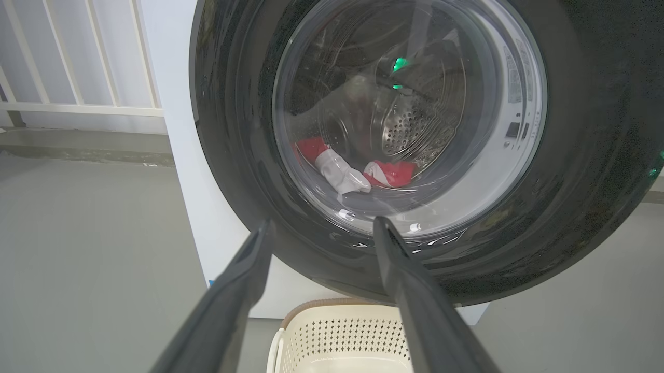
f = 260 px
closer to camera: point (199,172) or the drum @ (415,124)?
point (199,172)
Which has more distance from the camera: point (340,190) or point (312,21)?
point (340,190)
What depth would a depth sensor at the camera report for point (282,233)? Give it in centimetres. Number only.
34.6
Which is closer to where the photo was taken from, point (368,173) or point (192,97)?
point (192,97)
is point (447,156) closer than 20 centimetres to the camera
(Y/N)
N.
